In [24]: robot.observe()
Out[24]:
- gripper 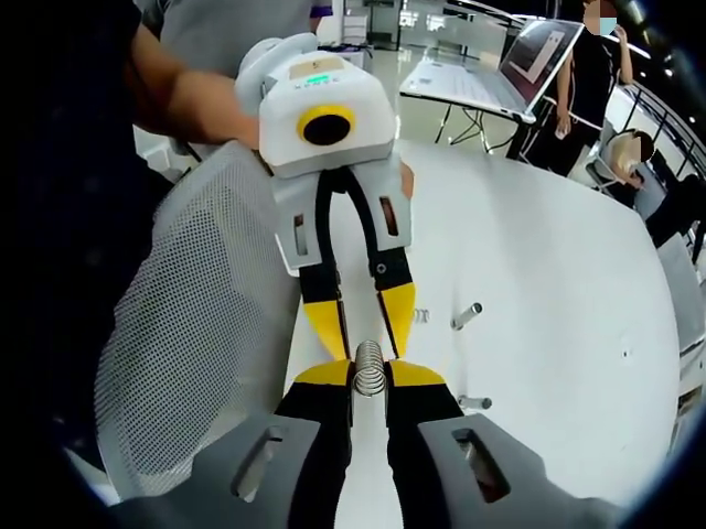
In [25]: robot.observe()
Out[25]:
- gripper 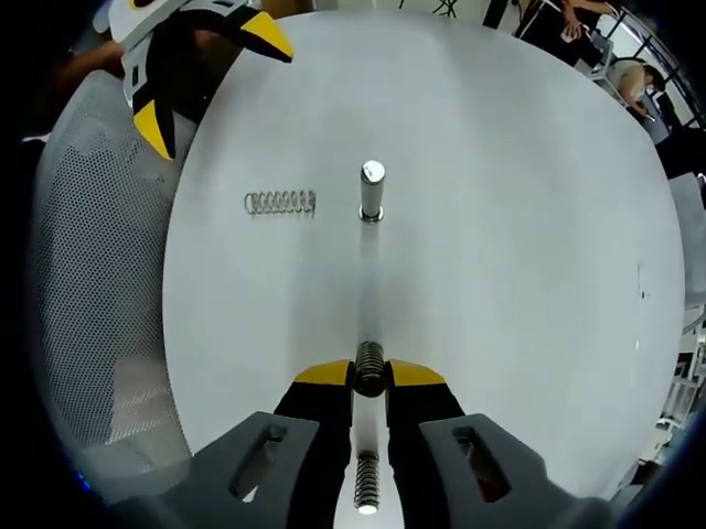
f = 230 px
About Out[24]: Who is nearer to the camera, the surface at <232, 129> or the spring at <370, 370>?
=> spring at <370, 370>
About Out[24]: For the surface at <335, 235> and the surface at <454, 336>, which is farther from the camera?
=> surface at <335, 235>
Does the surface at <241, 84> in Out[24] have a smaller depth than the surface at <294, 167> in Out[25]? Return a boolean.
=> True
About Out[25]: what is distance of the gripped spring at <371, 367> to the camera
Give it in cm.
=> 10.7
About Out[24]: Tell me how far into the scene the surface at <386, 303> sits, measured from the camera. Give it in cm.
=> 13.7
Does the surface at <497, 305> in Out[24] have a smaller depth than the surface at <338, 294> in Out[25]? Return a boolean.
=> False
